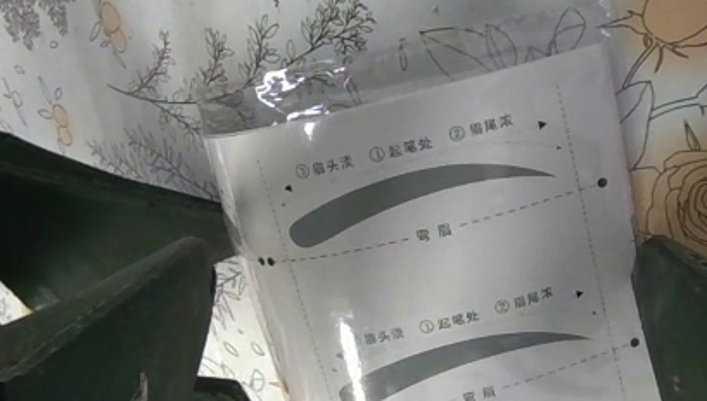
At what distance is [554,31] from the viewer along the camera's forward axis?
0.143 metres

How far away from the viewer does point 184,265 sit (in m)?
0.136

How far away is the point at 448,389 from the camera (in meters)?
0.153

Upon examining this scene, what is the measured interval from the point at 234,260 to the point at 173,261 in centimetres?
11.6

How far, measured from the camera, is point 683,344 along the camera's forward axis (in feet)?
0.391

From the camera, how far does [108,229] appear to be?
8.82 inches

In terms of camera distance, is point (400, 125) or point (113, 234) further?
point (113, 234)

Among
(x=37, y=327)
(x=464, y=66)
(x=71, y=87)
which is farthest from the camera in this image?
(x=71, y=87)

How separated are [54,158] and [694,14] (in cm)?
17.5

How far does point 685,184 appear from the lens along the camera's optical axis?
13.6 centimetres

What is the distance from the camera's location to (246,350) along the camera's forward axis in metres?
0.262

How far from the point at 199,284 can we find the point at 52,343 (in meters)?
0.049

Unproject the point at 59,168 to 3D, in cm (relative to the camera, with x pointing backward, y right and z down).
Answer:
(-21.9, -8.2, -0.9)

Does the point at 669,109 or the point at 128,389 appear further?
the point at 669,109

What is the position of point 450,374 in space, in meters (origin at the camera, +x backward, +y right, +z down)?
(-0.152, 0.020, 0.035)

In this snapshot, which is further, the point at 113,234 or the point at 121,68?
the point at 121,68

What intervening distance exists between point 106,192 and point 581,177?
0.137 m

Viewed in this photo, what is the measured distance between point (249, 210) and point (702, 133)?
3.48 inches

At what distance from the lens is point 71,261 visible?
0.756 feet

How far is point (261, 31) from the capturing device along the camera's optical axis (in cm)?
19.9

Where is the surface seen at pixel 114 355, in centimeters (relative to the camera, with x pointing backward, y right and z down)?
(-10.8, -3.2, 2.1)

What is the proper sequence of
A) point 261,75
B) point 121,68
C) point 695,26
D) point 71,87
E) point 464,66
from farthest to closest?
point 71,87 > point 121,68 > point 261,75 > point 464,66 > point 695,26

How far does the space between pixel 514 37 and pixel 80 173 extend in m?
0.133
